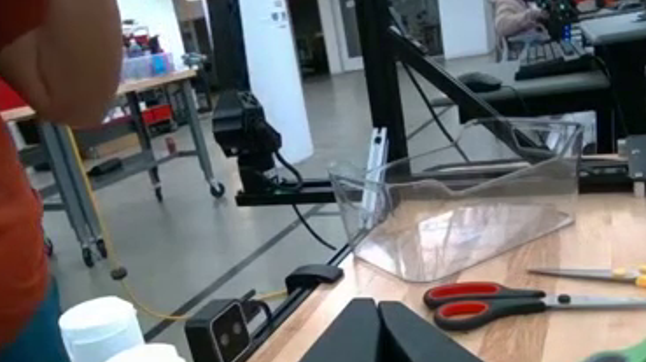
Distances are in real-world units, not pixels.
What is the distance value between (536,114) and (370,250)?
0.743 m

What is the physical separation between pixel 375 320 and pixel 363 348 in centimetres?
1.1

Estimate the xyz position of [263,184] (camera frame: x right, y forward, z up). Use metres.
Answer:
(-0.096, 0.929, -0.007)

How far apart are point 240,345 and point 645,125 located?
0.980 meters

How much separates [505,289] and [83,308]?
375mm

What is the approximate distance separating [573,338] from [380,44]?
467mm

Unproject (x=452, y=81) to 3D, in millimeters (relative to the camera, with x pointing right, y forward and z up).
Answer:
(170, 761, 130)

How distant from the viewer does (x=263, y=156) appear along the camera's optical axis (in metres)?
0.913

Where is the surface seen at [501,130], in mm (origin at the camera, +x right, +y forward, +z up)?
(233, 752, 65)

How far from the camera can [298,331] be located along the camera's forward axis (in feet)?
1.683

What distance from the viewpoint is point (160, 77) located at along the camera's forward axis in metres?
3.475

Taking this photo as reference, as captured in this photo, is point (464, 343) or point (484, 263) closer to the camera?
point (464, 343)

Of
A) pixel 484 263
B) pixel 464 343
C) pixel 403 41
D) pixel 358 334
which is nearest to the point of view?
pixel 358 334

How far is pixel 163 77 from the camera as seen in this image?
3.475 metres

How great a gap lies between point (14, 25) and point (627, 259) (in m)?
0.599

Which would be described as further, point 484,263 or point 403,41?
point 403,41

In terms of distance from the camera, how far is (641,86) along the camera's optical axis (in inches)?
43.42

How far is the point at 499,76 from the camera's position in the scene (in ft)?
4.437

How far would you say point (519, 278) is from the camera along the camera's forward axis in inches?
21.09

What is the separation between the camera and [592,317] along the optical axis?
1.473ft

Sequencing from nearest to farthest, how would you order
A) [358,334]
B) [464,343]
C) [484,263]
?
[358,334]
[464,343]
[484,263]

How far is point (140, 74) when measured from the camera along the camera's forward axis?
11.734ft
